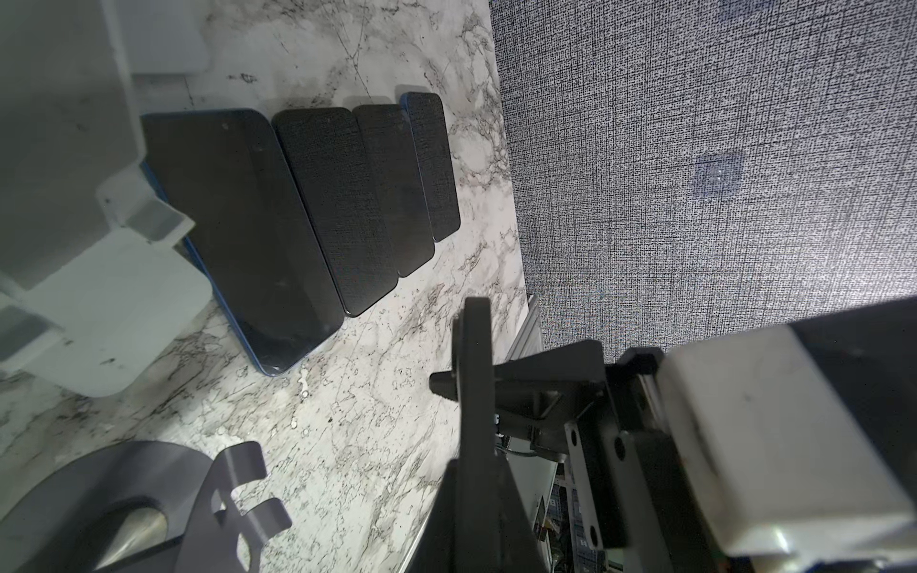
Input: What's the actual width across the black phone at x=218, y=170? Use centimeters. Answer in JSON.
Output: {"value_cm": 7.1}
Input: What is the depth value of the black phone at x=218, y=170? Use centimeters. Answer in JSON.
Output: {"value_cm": 17.7}
